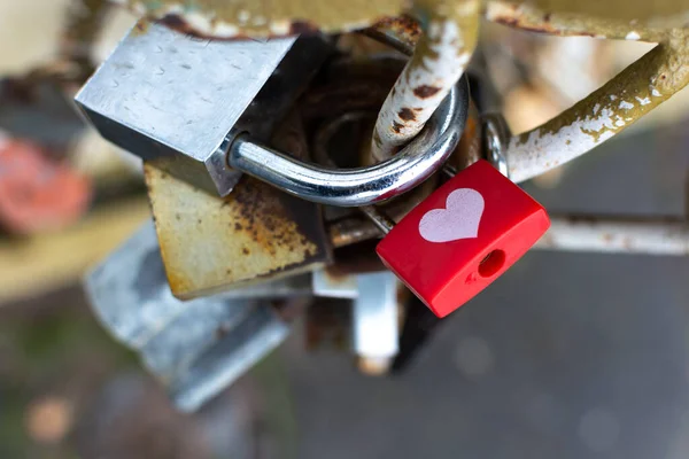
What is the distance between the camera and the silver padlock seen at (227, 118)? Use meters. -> 0.186 meters.
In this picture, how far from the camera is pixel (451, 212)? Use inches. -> 7.2 inches.
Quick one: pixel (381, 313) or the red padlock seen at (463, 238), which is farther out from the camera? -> Pixel (381, 313).
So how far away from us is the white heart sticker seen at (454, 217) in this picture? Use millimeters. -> 182 millimeters.
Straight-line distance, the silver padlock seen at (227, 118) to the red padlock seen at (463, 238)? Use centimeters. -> 5.2 centimeters.
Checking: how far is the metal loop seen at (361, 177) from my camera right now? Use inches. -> 7.2 inches.
